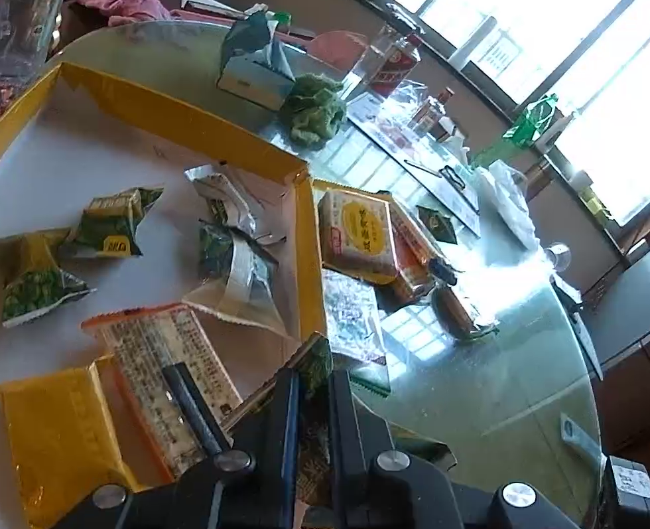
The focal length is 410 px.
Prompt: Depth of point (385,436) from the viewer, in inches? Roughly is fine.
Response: Approximately 4 in.

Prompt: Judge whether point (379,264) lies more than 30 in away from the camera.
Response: No

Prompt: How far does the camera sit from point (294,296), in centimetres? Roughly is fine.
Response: Roughly 27 cm.

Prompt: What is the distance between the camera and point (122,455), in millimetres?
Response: Close to 148 mm.

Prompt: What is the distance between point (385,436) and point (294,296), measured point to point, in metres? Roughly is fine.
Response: approx 0.19 m

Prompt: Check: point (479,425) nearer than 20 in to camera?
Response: Yes

